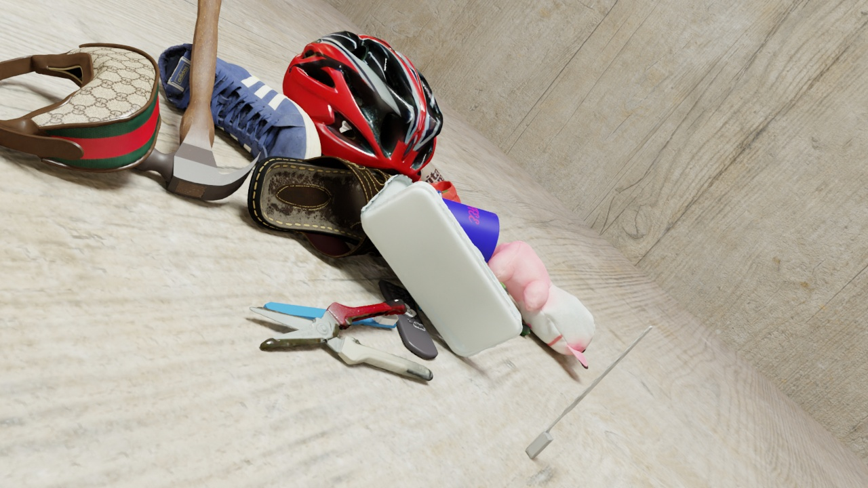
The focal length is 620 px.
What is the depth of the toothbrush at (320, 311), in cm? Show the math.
Opposite edges: (263, 306), (396, 325)
Physical size across the line of sight ≈ 12.7 cm
Apparent size = √((396 − 263)² + (325 − 306)²) = 134 px
Depth = focal length × physical size / apparent size = 620 × 12.7 / 134 = 58.8 cm
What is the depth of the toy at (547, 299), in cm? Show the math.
Opposite edges: (490, 258), (588, 367)
Physical size across the line of sight ≈ 22.2 cm
Apparent size = √((588 − 490)² + (367 − 258)²) = 147 px
Depth = focal length × physical size / apparent size = 620 × 22.2 / 147 = 93.6 cm
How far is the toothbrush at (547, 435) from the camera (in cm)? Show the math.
Opposite edges: (652, 328), (527, 454)
Physical size across the line of sight ≈ 16.9 cm
Apparent size = √((652 − 527)² + (454 − 328)²) = 177 px
Depth = focal length × physical size / apparent size = 620 × 16.9 / 177 = 59.2 cm
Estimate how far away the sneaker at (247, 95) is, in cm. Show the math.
Opposite edges: (160, 54), (318, 156)
Physical size across the line of sight ≈ 22.9 cm
Apparent size = √((318 − 160)² + (156 − 54)²) = 188 px
Depth = focal length × physical size / apparent size = 620 × 22.9 / 188 = 75.5 cm
